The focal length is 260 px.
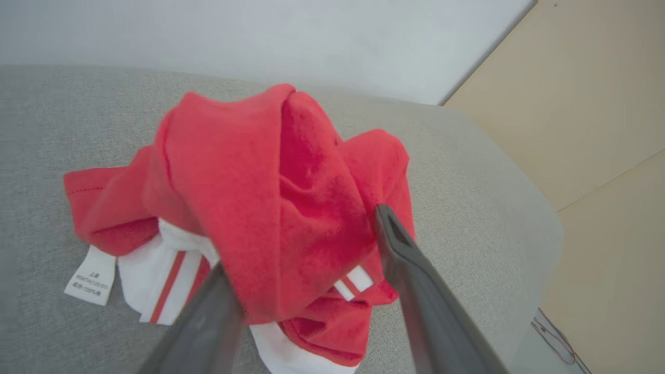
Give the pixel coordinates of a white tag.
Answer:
[89, 275]

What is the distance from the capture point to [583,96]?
59.8cm

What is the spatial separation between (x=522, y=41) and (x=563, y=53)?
0.101 metres

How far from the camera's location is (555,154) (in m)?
0.668

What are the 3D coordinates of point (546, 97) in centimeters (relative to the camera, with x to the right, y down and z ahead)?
(57.1, -23.2, 64.6)

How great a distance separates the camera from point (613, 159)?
1.906 ft

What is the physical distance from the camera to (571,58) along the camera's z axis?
1.947 feet

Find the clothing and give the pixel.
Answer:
(270,197)

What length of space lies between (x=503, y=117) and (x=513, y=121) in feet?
0.087

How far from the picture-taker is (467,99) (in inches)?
30.57

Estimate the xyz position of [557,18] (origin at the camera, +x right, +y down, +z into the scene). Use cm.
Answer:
(56.4, -41.5, 59.3)

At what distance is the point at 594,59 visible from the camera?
56.6cm

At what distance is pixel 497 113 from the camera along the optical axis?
28.78 inches

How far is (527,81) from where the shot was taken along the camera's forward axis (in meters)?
0.665

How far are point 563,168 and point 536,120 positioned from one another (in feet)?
0.488

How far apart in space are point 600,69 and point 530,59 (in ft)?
0.503
